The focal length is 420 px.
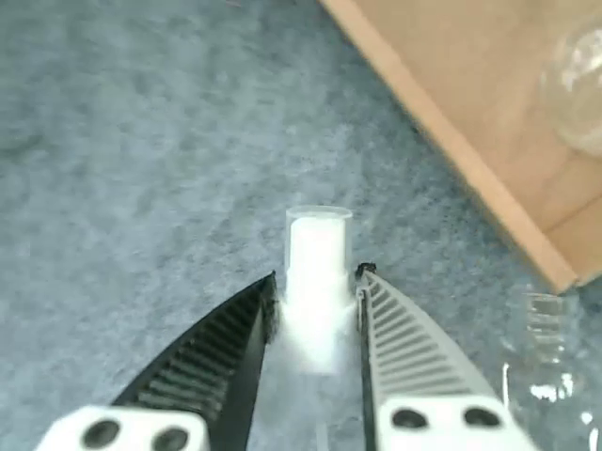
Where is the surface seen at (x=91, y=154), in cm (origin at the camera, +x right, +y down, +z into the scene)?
(-8.1, -2.7, 16.5)

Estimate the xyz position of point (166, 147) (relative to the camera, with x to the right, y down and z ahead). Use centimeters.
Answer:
(-5.0, -2.9, 15.7)

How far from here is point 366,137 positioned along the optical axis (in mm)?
142

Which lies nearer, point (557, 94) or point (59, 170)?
point (557, 94)

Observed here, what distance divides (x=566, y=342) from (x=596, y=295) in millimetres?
19

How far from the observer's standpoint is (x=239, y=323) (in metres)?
0.113

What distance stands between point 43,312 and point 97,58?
0.112 metres

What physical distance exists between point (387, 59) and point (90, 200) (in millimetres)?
129

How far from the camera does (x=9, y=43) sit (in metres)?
0.161

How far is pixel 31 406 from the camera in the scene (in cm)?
20.1

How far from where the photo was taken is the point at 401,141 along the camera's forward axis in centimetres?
14.0

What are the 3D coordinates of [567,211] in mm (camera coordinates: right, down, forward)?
(83, -4, 132)

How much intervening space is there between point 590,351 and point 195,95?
0.160 meters

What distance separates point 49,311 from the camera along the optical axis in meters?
0.187

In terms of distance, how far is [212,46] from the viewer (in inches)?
5.70

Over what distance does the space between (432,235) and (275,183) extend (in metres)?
0.057

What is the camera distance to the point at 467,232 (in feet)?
0.465

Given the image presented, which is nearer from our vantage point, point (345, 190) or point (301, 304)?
point (301, 304)

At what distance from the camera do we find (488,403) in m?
0.077

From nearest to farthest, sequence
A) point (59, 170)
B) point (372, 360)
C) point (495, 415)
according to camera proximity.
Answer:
point (495, 415)
point (372, 360)
point (59, 170)

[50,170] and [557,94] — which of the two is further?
[50,170]

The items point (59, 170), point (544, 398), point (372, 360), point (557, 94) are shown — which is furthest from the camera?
point (59, 170)

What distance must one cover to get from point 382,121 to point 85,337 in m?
0.154
